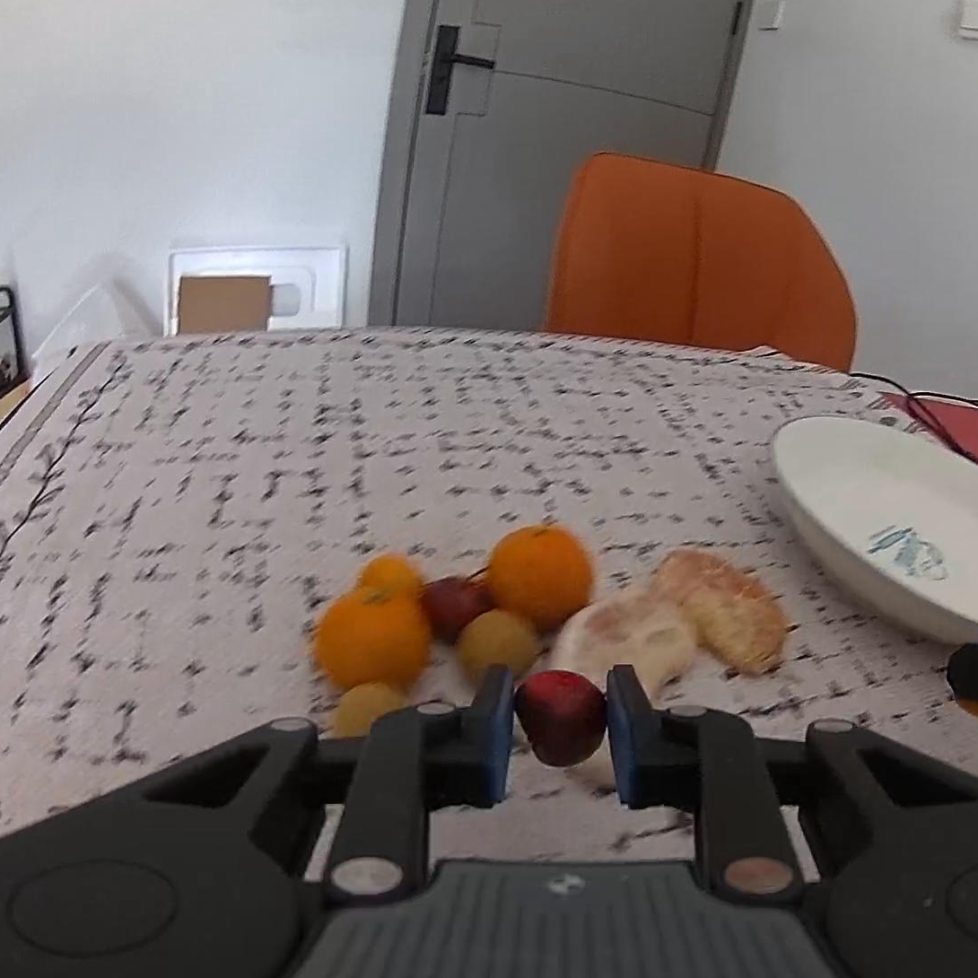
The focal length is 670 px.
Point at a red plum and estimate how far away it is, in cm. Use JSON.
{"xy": [560, 716], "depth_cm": 12.8}
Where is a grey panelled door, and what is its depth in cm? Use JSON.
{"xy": [563, 122], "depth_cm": 148.1}
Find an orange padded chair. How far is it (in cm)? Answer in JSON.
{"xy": [702, 266], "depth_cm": 84.6}
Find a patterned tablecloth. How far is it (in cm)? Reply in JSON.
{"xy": [231, 481], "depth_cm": 29.4}
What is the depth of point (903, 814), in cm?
6.6
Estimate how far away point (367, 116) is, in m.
1.341
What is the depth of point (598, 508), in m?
0.331
